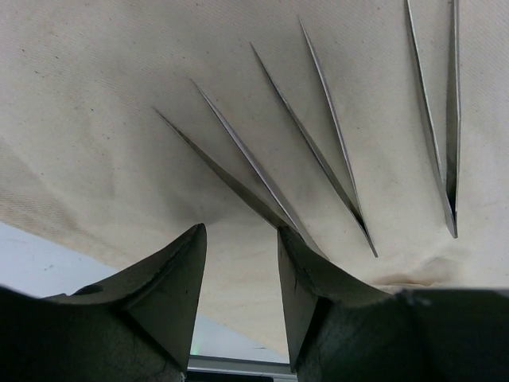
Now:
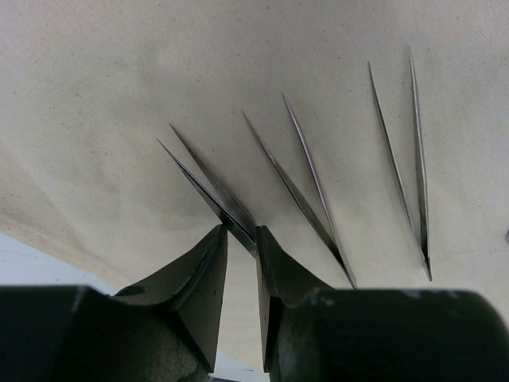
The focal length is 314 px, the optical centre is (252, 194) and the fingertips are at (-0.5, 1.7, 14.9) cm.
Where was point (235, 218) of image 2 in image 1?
[244, 183]
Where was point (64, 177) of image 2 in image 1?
[46, 142]
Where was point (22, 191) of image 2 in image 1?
out of view
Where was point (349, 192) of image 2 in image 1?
[371, 140]
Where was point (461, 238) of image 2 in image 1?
[490, 188]
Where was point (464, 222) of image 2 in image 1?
[496, 169]
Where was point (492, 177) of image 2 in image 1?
out of view
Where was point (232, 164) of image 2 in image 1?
[239, 115]
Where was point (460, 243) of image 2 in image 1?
[488, 195]
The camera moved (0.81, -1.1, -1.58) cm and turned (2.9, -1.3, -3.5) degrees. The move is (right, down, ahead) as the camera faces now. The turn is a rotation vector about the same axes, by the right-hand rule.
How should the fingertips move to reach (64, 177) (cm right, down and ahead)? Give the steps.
Same point in image 1: (46, 142)
Lens distortion: small
Without the rotation = (46, 142) rotated by (-2.9, 1.3, 3.5) degrees = (61, 147)
Shift in y = 147 − 177 = -30 px
Pixels from centre = 147 − 194 = -47 px
Depth = (focal length × move down − pixels from centre × move ahead) / shift = (314 × (-1.1) − (-47) × (-1.58)) / (-30) = (-345.4 − 74.26) / (-30) = -419.66 / (-30) = 14.0 cm
Right of the camera = (x − centre x) × depth / focal length = (64 − 252) × 14.0 / 314 = -8.4 cm
Down from the camera = (y − centre y) × depth / focal length = (177 − 194) × 14.0 / 314 = -0.8 cm
Offset = (right, down, depth) − fingertips = (-8.4, -0.8, 14.0) − (-0.5, 1.7, 14.9) = (-7.9, -2.5, -0.9) cm
Between the fingers? no
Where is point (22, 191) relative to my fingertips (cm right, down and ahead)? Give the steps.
Same point in image 1: out of view, so can't triangulate
Estimated depth ≈ 14.2 cm
Right of the camera ≈ -10.6 cm
Down from the camera ≈ -0.1 cm
Offset = (right, down, depth) − fingertips = (-10.6, -0.1, 14.2) − (-0.5, 1.7, 14.9) = (-10.1, -1.8, -0.7) cm
Between the fingers? no
